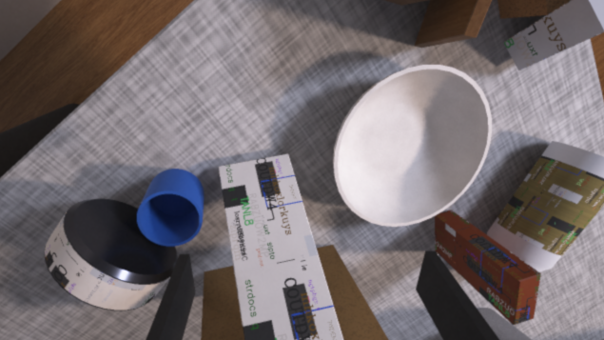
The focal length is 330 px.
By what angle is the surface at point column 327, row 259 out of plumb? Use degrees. About 0 deg.
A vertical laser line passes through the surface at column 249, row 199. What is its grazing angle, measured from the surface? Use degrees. About 33 deg.
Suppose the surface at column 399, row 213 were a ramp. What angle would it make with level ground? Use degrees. About 65 deg.
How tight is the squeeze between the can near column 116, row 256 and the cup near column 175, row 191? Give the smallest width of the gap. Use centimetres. About 0.5 centimetres.
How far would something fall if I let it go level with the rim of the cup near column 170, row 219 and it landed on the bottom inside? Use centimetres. About 4.2 centimetres.
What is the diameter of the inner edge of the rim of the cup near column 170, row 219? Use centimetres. About 4.1 centimetres.
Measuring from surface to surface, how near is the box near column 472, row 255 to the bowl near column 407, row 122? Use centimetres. About 3.3 centimetres.
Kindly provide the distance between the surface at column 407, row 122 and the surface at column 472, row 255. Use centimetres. About 13.0 centimetres.
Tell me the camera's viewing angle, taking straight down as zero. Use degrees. About 25 deg.
